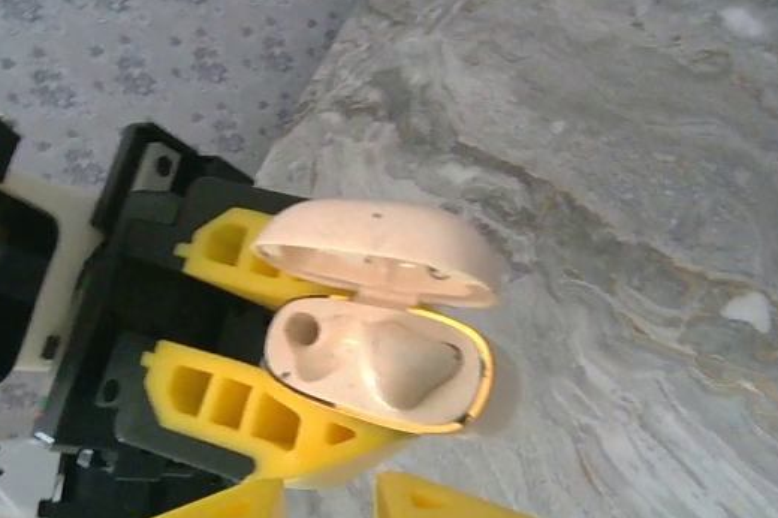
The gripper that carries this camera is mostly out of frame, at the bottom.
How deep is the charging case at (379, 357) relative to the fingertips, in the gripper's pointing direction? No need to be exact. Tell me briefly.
2 cm forward.

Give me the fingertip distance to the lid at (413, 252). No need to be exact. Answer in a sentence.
That's about 4 cm.

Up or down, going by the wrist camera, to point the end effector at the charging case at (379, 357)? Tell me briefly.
Should be up.

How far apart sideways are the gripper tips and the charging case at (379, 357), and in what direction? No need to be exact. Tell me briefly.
1 cm right, approximately.

